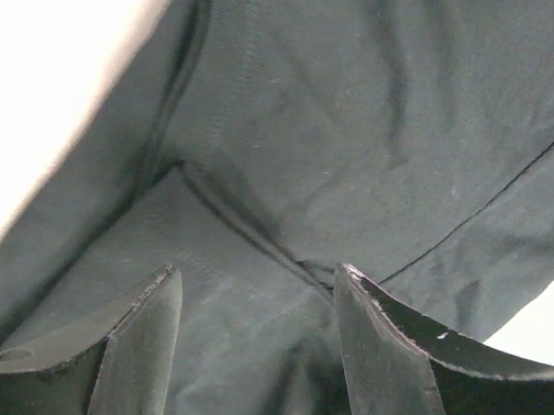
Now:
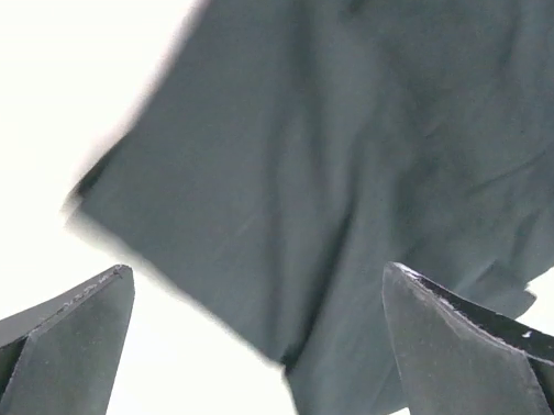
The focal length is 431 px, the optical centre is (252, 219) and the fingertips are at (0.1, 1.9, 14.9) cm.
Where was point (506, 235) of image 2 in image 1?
[444, 308]
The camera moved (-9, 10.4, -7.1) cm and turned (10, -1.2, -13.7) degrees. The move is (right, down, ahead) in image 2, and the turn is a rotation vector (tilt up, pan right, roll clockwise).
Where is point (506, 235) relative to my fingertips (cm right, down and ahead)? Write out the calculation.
In image 1: (444, 308)
Lens distortion: small
Corrected for the turn = (444, 308) rotated by (-10, 1.2, 13.7) degrees = (430, 439)
Shift in y = 439 − 235 = 204 px
Pixels from centre = 439 − 219 = 220 px
Depth = (focal length × move down − pixels from centre × move ahead) / shift = (431 × 10.4 − 220 × (-7.1)) / 204 = (4482.4 − (-1562)) / 204 = 6044.4 / 204 = 29.6 cm
Right of the camera ≈ 17.6 cm
Down from the camera ≈ 1.1 cm
Offset = (right, down, depth) − fingertips = (17.6, 1.1, 29.6) − (0.1, 1.9, 14.9) = (17.5, -0.8, 14.7) cm
Would closing now pinch that exact spot? no
